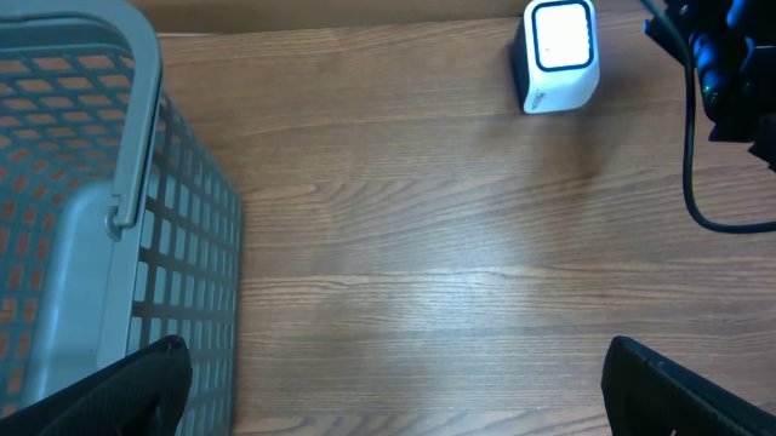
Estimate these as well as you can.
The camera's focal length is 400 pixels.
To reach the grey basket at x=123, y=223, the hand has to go left.
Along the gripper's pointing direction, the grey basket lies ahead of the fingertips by 0.131 m.
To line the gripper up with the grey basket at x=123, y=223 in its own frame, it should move 0.154 m to the left and 0.030 m down.
